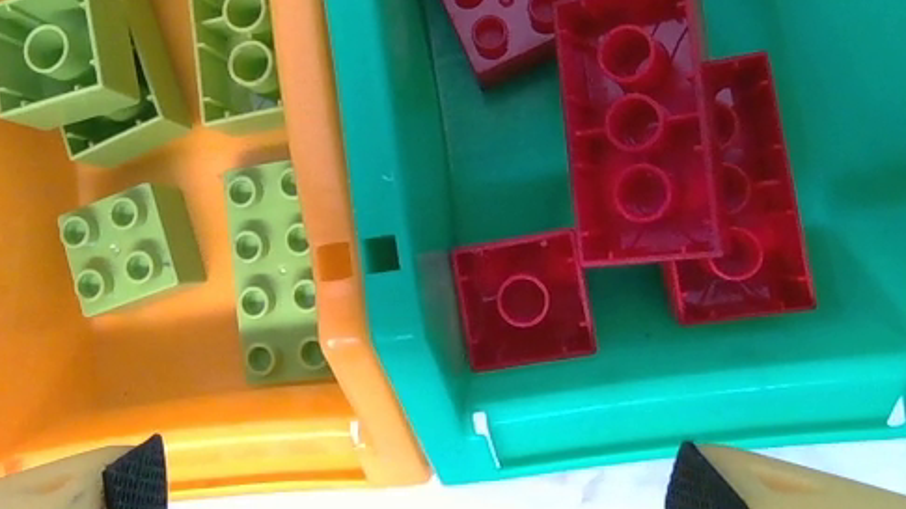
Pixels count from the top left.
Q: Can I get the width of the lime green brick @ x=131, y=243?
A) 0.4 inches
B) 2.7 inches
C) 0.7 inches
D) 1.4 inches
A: D
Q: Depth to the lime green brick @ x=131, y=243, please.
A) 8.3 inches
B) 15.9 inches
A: A
